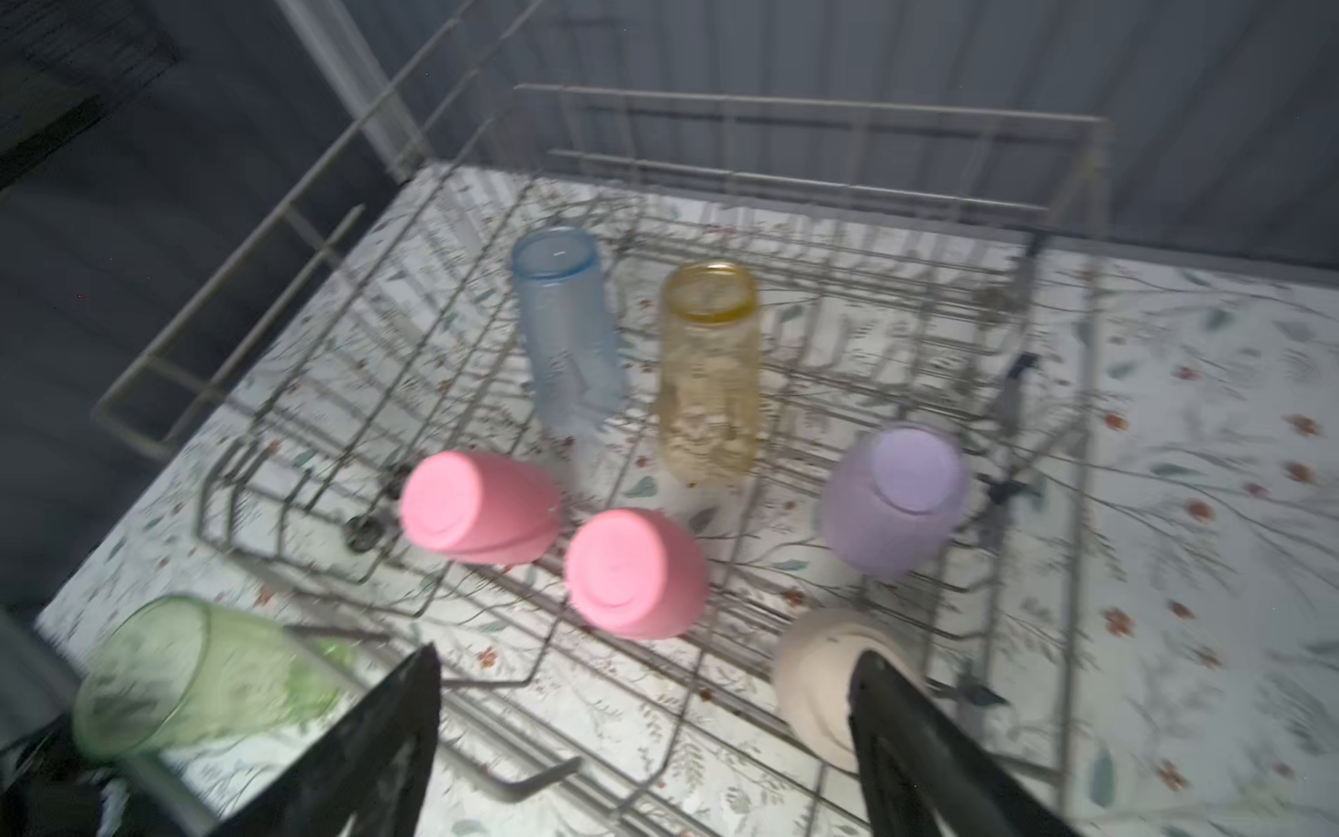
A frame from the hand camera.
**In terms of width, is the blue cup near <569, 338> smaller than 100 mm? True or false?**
true

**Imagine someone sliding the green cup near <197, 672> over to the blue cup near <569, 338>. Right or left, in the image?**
right

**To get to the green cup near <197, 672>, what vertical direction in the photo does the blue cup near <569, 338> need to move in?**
down

